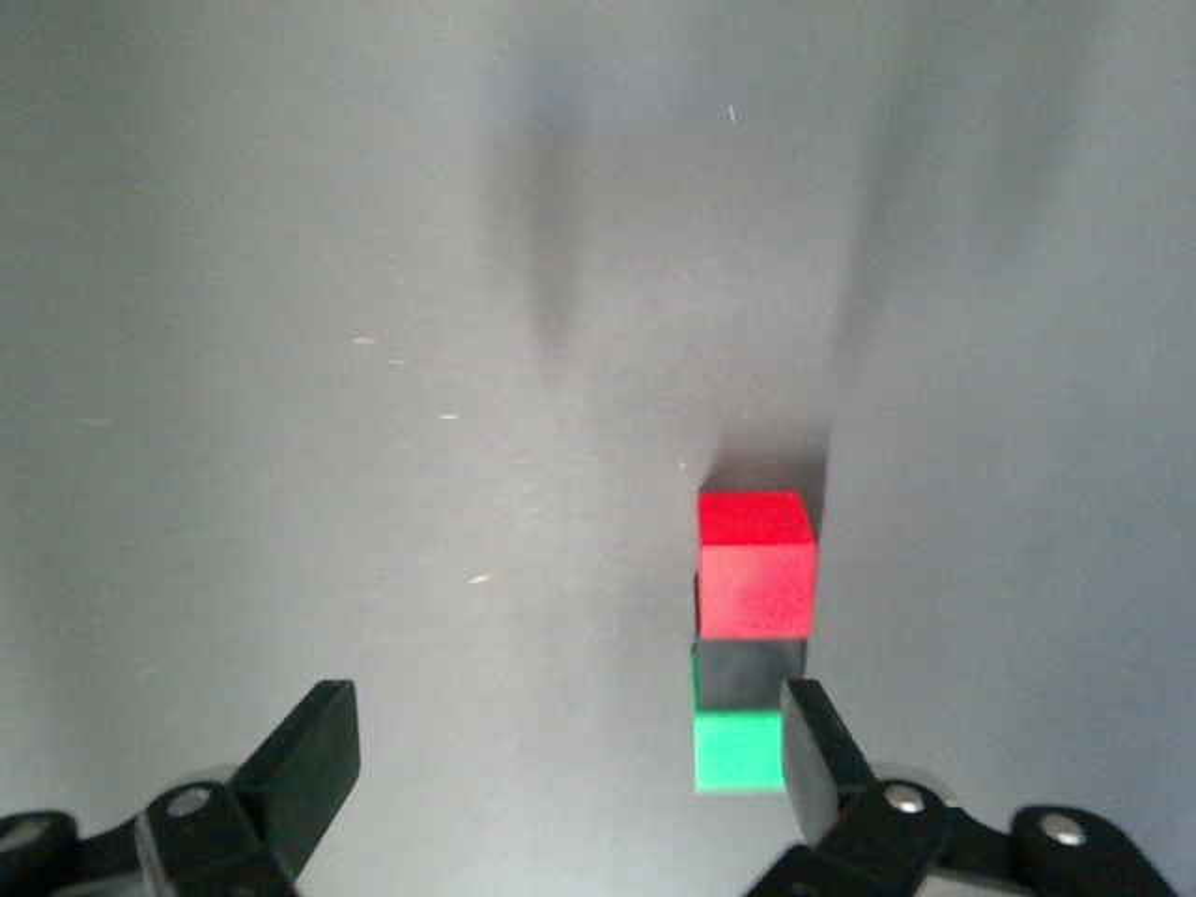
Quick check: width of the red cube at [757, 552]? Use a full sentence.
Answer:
Measured across, the red cube at [757, 552] comes to 3.4 centimetres.
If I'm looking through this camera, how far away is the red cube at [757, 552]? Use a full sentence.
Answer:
The estimated depth of the red cube at [757, 552] from the camera is 21.6 centimetres.
